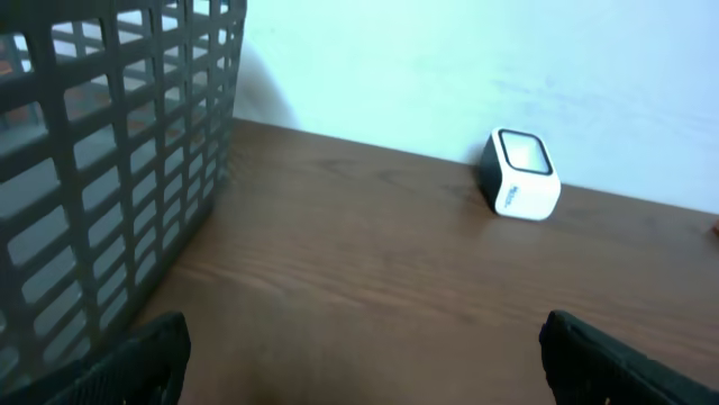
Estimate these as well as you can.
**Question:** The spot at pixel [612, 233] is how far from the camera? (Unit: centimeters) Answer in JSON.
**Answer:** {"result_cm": 53.2}

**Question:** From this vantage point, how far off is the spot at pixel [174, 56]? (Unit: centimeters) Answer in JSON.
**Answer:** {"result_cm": 22.0}

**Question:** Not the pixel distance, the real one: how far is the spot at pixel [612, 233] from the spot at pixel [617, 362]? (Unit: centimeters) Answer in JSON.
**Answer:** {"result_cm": 56.5}

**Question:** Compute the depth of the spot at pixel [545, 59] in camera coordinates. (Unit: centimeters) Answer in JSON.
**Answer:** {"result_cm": 53.9}

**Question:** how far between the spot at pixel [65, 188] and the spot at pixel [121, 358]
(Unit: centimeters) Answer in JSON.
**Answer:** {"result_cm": 11.5}

